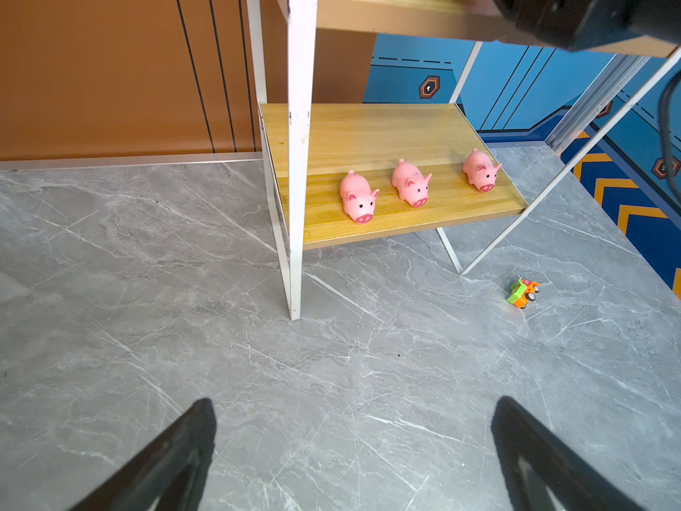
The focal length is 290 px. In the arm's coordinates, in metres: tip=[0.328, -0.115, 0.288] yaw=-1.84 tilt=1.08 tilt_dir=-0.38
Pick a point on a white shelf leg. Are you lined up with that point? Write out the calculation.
White shelf leg: pixel (297, 144)
Spot straight below the gripper: (303, 449)
Gap right in the image ~ -0.031 m
Gap up in the image ~ 0.131 m
Image right, in the arm's axes = (cos(yaw), sin(yaw)) = (cos(-1.84), sin(-1.84)) = (-0.266, -0.964)
Image up, in the arm's axes = (-sin(yaw), cos(yaw)) = (0.964, -0.266)
Move = gap right * image right + gap up * image up = -0.031 * (-0.266, -0.964) + 0.131 * (0.964, -0.266) = (0.135, -0.005) m
Target = tip + move = (0.328, -0.115) + (0.135, -0.005) = (0.463, -0.120) m
Length of the move = sqrt(0.135**2 + (-0.005)**2) = 0.135 m
Lined up (within 0.02 m)? 0.135 >= 0.02, so no
